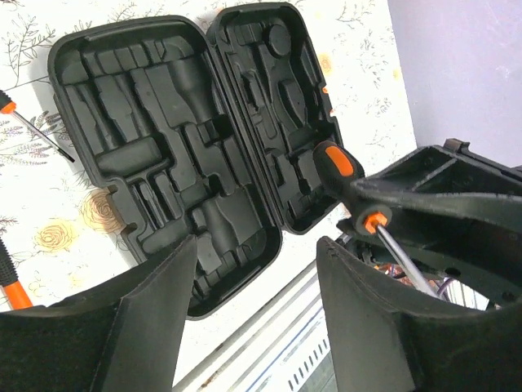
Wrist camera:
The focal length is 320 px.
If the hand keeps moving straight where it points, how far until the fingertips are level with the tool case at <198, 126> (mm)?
approximately 167 mm

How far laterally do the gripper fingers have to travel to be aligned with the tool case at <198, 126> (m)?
0.057 m left

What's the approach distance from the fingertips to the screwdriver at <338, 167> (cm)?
approximately 8.0 cm

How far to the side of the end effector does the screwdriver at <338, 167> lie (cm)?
5.7 cm right

